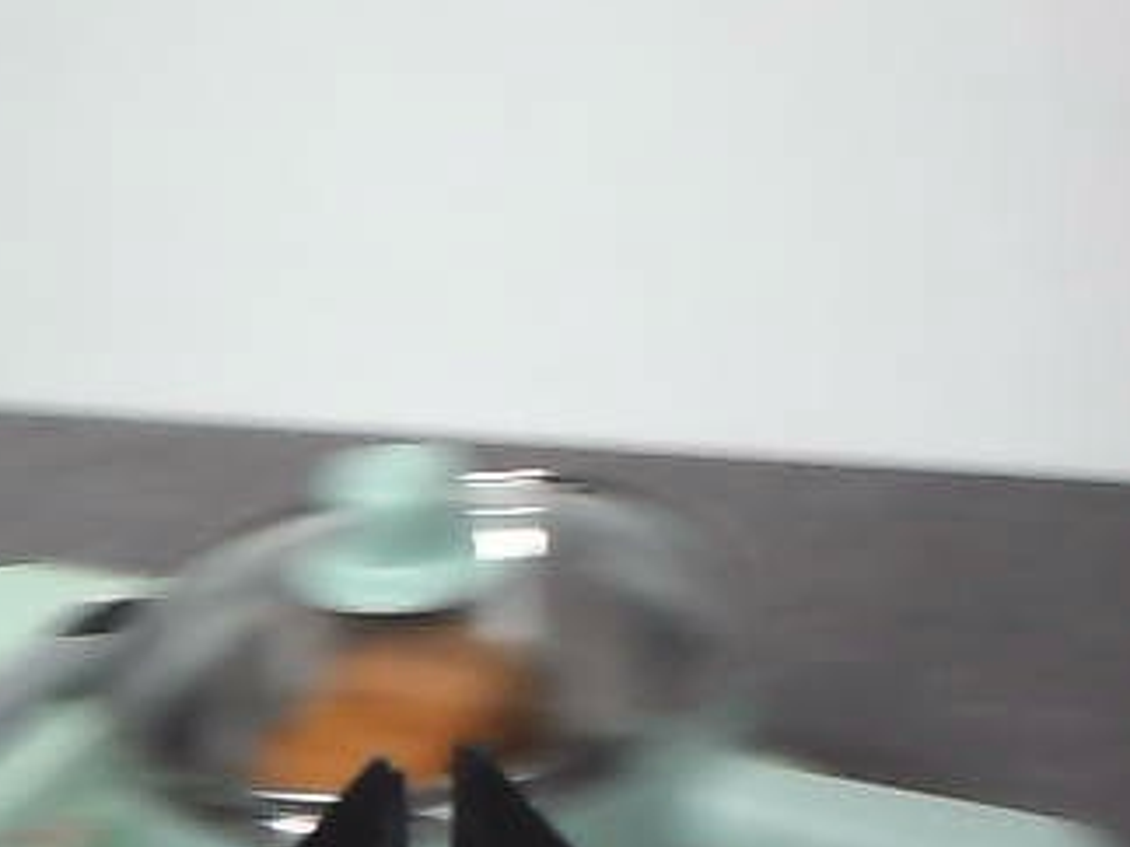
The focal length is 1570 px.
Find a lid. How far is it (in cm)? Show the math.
Location: (278, 656)
Edge pixels: (125, 710), (696, 544)
Apparent span = √((696 − 125)² + (710 − 544)²) = 595 px
Real span ≈ 15.2 cm
Distance = focal length × real span / apparent span = 1570 × 15.2 / 595 = 40.1 cm
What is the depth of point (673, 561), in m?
0.40
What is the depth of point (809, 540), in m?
0.70
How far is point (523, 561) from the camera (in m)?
0.42
